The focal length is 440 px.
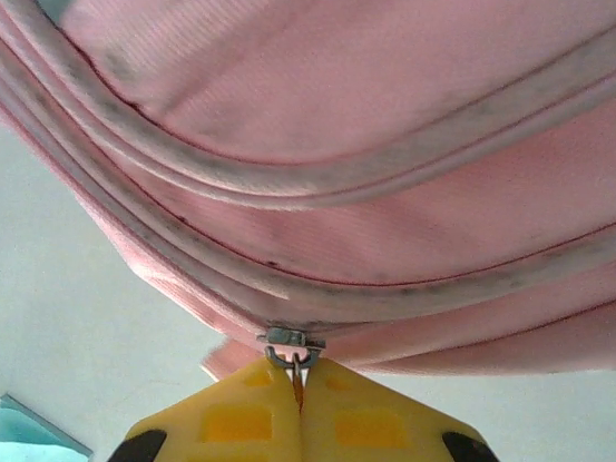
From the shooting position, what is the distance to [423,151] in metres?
0.077

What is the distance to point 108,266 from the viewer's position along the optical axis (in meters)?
0.227

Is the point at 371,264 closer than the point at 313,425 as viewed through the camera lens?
No

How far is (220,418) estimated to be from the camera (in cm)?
7.1

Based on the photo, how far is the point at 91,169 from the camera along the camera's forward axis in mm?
87

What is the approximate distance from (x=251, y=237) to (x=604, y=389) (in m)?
0.154

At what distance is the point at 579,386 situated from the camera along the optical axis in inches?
6.57

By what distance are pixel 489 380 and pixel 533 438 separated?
0.098ft

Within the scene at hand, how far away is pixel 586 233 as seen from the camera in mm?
86

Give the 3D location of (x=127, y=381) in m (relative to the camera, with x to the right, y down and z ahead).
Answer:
(-0.103, 0.086, 0.248)

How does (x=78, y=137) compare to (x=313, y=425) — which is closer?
(x=313, y=425)

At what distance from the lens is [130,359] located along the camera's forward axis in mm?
242

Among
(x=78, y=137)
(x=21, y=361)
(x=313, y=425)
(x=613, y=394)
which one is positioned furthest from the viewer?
(x=21, y=361)

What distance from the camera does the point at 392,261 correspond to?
8.8cm

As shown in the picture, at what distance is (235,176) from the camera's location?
3.18 inches

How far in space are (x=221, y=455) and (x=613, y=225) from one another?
8.2 centimetres

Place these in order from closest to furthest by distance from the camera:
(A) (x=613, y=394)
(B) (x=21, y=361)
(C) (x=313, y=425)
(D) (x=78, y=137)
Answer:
(C) (x=313, y=425)
(D) (x=78, y=137)
(A) (x=613, y=394)
(B) (x=21, y=361)

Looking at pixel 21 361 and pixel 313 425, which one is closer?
pixel 313 425

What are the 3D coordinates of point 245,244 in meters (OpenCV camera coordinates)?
(-0.013, 0.003, 0.090)

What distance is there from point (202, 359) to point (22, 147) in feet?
0.472

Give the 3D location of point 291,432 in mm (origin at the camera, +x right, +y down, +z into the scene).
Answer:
(-2, 29, 64)

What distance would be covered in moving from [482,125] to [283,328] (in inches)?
2.13

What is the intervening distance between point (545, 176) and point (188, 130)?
0.219 ft
